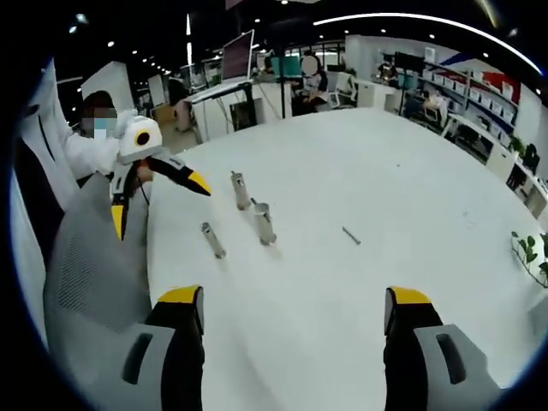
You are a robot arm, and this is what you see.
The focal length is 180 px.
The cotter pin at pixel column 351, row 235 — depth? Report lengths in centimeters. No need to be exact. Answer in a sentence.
The estimated depth of the cotter pin at pixel column 351, row 235 from the camera is 26 centimeters.
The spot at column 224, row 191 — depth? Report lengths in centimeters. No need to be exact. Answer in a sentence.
The estimated depth of the spot at column 224, row 191 from the camera is 36 centimeters.
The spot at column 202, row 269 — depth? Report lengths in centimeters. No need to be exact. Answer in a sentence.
The estimated depth of the spot at column 202, row 269 from the camera is 23 centimeters.
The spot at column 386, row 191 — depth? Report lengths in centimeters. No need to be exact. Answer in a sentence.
The estimated depth of the spot at column 386, row 191 from the camera is 32 centimeters.
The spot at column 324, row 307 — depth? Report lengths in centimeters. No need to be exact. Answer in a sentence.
The estimated depth of the spot at column 324, row 307 from the camera is 19 centimeters.
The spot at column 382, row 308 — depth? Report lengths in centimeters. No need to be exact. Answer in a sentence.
The estimated depth of the spot at column 382, row 308 from the camera is 17 centimeters.
